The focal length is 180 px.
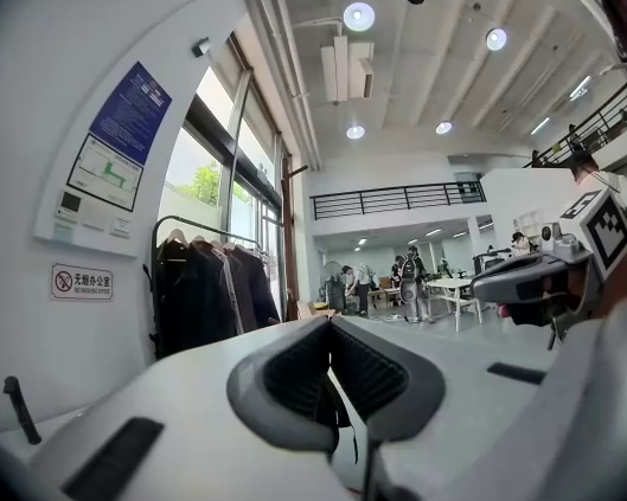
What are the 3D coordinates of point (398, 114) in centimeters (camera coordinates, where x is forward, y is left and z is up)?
(438.5, -271.2, 434.3)

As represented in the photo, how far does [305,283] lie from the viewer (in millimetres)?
4129

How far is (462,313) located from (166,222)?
4.478 metres

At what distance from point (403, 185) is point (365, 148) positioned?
181.3 cm

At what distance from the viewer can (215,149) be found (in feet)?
5.028

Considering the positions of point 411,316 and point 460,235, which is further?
point 460,235

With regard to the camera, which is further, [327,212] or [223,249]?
[327,212]

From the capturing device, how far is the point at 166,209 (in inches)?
41.55

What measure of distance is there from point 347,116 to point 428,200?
3.654m

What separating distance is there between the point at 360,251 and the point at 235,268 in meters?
5.270

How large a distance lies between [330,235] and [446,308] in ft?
11.910

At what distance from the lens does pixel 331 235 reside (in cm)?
534.4

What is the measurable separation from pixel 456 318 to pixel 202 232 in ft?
11.066

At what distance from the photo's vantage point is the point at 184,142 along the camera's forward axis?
1.174 meters

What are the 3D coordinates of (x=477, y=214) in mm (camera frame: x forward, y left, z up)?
(4468, -5358, 1047)

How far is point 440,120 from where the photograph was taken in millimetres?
4327

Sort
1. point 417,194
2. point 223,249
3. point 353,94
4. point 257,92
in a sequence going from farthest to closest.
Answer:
point 417,194 → point 353,94 → point 257,92 → point 223,249

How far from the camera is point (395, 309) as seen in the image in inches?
169.07

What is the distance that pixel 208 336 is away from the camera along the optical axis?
2.211 ft

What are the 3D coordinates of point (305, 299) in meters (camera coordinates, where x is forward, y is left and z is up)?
(4.088, 0.195, -1.122)

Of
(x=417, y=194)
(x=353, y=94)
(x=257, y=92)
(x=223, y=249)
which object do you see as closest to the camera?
(x=223, y=249)

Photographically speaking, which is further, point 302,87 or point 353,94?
point 353,94

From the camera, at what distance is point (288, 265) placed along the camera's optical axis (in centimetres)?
65.5
